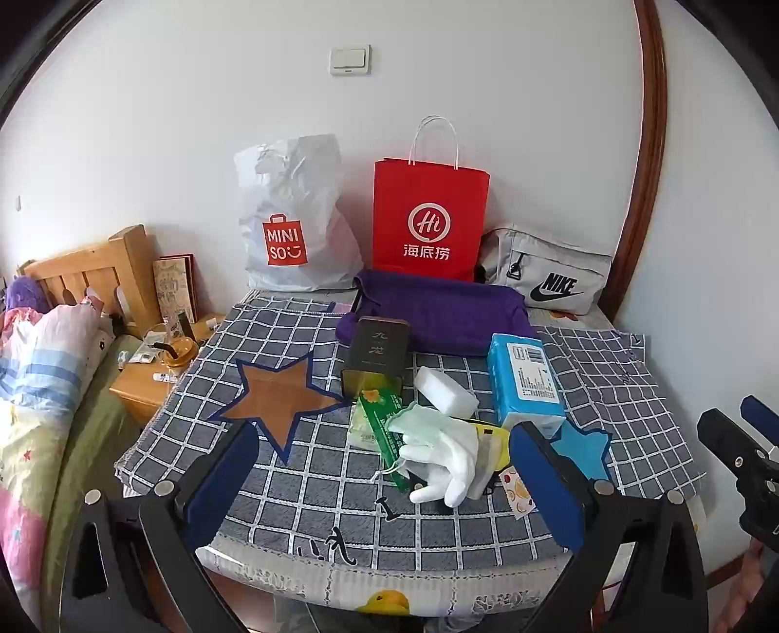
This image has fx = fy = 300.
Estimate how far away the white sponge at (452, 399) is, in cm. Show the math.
Real span ~ 9.1 cm
Opposite edges: (417, 372), (472, 415)
Apparent span = sqrt((472 - 417)**2 + (415 - 372)**2) = 70 px
Distance from the camera = focal length * real span / apparent span = 300 * 9.1 / 70 = 39.0 cm
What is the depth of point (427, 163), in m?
0.557
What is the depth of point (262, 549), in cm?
23.1
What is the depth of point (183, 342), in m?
0.522
